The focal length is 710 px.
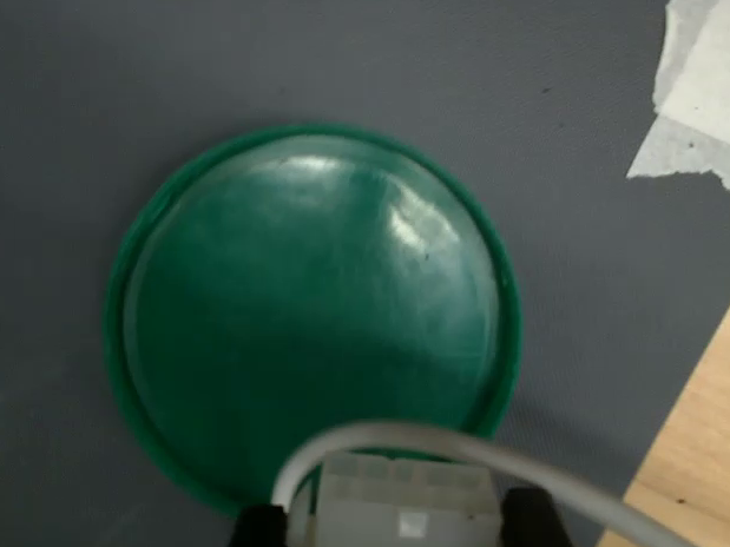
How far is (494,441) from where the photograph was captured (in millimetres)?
187

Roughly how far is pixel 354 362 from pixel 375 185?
0.045 m

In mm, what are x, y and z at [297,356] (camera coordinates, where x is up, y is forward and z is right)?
(-21, 180, -17)

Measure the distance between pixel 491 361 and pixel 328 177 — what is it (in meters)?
0.061

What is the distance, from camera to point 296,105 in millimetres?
171

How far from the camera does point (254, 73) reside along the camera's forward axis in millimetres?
170

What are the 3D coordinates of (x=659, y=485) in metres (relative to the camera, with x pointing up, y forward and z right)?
(-0.055, 0.189, 0.077)

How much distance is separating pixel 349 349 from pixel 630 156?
0.270 ft

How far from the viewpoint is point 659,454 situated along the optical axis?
187 millimetres

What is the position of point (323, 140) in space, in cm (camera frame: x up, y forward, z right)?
(3.1, 16.8, -1.0)

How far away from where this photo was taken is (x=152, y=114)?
6.77 inches

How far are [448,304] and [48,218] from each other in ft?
0.330

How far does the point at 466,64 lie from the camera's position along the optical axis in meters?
0.169

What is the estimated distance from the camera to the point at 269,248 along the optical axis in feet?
0.573

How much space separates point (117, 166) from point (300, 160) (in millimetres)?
45

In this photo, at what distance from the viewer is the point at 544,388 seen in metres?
0.184

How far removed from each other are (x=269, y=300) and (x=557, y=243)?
7.2 centimetres

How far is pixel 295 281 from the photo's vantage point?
0.176 metres
